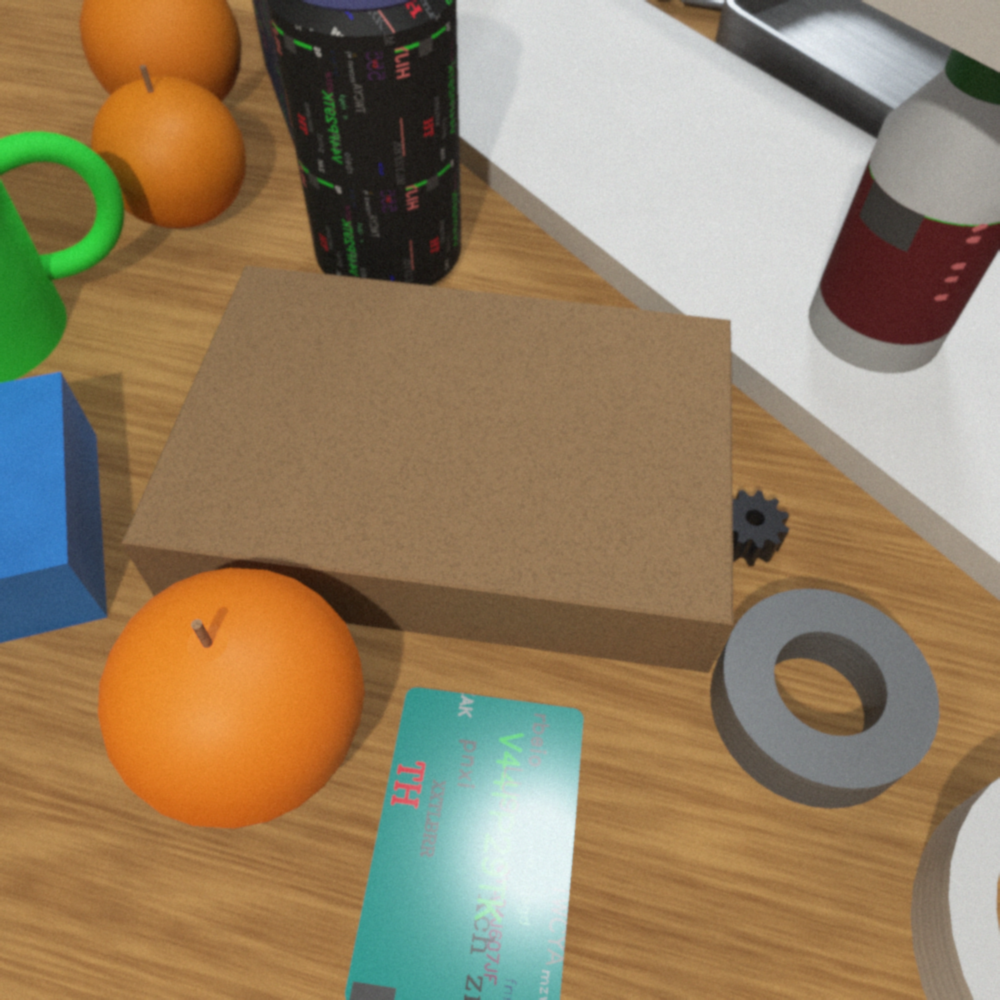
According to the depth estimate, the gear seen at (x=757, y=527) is 29.7cm from the camera.
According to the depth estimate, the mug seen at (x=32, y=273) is 33.2cm from the camera.
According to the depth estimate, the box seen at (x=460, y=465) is 28.1cm from the camera.
